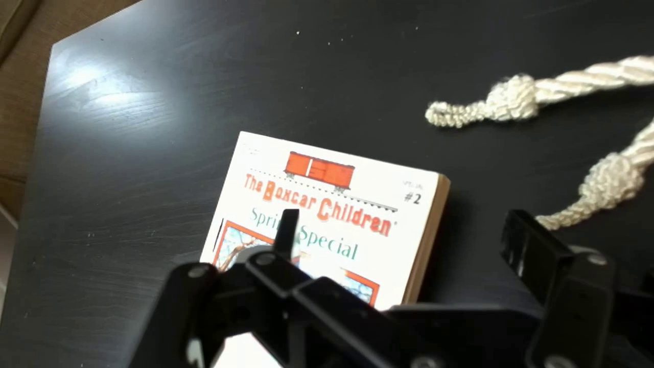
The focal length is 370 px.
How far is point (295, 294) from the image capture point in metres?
0.092

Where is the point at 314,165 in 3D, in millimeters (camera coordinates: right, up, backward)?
(-8, 11, -205)

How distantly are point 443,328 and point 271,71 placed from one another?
24.7cm

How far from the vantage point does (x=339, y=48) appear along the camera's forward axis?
26.3 centimetres

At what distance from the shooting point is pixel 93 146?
398 millimetres

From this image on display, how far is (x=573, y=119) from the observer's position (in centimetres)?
18.5

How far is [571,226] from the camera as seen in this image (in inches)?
6.98

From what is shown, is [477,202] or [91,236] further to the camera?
[91,236]

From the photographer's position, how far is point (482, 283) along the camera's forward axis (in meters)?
0.192

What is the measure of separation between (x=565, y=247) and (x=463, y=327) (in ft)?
0.204

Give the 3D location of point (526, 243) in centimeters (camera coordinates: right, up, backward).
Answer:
(7.4, -2.2, -14.1)

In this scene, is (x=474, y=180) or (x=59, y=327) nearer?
(x=474, y=180)

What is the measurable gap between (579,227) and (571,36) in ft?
0.320

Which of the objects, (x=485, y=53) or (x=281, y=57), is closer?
(x=485, y=53)

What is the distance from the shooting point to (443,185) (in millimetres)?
172

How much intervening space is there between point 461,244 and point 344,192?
0.069 m

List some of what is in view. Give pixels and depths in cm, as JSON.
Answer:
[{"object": "top book", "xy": [332, 219], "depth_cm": 19.3}]

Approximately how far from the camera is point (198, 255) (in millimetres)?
293
